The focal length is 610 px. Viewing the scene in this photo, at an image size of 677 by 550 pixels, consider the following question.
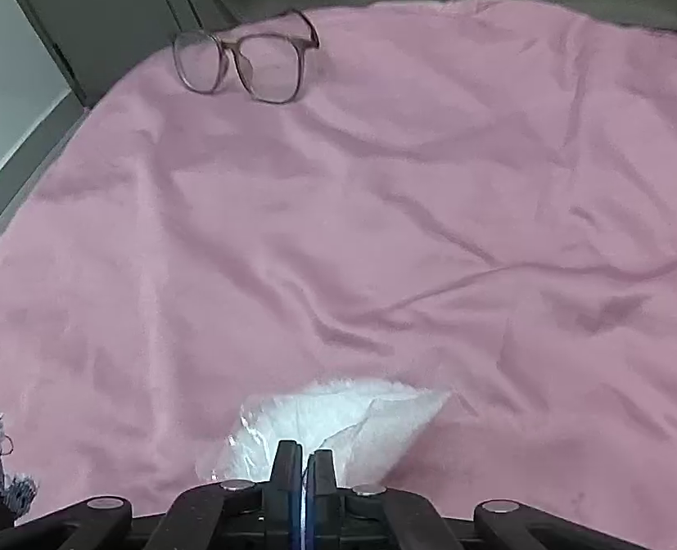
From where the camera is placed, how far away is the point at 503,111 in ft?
1.13

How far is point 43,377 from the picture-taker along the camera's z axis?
0.33m

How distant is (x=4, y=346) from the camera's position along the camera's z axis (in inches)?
13.75

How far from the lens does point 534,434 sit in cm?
23.0

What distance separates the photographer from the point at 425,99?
37.0 cm

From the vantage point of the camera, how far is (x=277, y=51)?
0.43m

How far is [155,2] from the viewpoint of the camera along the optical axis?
3.890 ft

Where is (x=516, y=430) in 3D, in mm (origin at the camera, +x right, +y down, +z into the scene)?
(72, 61, 233)

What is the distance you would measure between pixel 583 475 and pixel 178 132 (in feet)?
1.12

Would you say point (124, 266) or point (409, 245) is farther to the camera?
point (124, 266)

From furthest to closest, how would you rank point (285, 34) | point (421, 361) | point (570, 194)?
1. point (285, 34)
2. point (570, 194)
3. point (421, 361)

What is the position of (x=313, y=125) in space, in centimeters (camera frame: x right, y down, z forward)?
(-1.6, -9.5, 38.2)

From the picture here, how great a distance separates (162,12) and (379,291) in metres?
1.15

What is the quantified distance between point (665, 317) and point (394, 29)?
0.924 feet

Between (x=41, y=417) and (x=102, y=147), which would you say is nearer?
(x=41, y=417)

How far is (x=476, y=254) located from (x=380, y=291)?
0.05 m

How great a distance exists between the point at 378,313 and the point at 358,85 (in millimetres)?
180

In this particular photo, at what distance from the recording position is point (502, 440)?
23.2 centimetres

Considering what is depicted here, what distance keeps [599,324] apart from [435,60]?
0.22m

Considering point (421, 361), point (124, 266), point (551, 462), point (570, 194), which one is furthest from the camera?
point (124, 266)

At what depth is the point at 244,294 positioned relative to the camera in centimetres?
31.8

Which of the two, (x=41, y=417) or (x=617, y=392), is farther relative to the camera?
(x=41, y=417)

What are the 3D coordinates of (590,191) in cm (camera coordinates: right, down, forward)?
(12.9, -4.4, 29.3)
